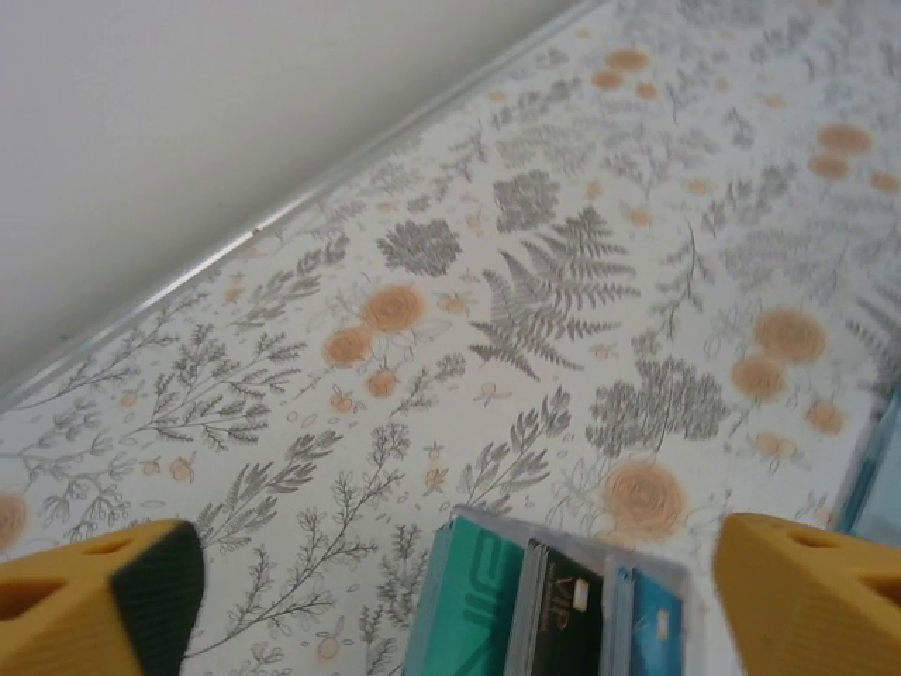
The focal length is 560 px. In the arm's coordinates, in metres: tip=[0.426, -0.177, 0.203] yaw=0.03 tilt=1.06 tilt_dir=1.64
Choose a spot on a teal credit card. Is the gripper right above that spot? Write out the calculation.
Teal credit card: at (465, 613)
Going straight down, the gripper lands at: (486, 645)
Gap right in the picture ≈ -0.008 m
Gap up in the picture ≈ 0.010 m
Picture right, in the arm's axes = (cos(yaw), sin(yaw)) = (cos(0.03), sin(0.03)) = (1.000, 0.030)
Picture up, in the arm's axes = (-sin(yaw), cos(yaw)) = (-0.030, 1.000)
Move = gap right × picture right + gap up × picture up = -0.008 × (1.000, 0.030) + 0.010 × (-0.030, 1.000) = (-0.008, 0.010) m
Goal = tip + move = (0.426, -0.177) + (-0.008, 0.010) = (0.418, -0.167) m
Length of the move = √((-0.008)² + 0.010²) = 0.013 m
Lined up (within 0.02 m)? 0.013 < 0.02, so yes
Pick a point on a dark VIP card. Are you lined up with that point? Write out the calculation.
Dark VIP card: at (570, 623)
Going straight down, the gripper lands at: (486, 645)
Gap right in the picture ≈ 0.033 m
Gap up in the picture ≈ 0.009 m
Picture right, in the arm's axes = (cos(yaw), sin(yaw)) = (cos(0.03), sin(0.03)) = (1.000, 0.030)
Picture up, in the arm's axes = (-sin(yaw), cos(yaw)) = (-0.030, 1.000)
Move = gap right × picture right + gap up × picture up = 0.033 × (1.000, 0.030) + 0.009 × (-0.030, 1.000) = (0.033, 0.010) m
Goal = tip + move = (0.426, -0.177) + (0.033, 0.010) = (0.459, -0.167) m
Length of the move = √(0.033² + 0.010²) = 0.034 m
Lined up (within 0.02 m)? 0.034 ≥ 0.02, so no
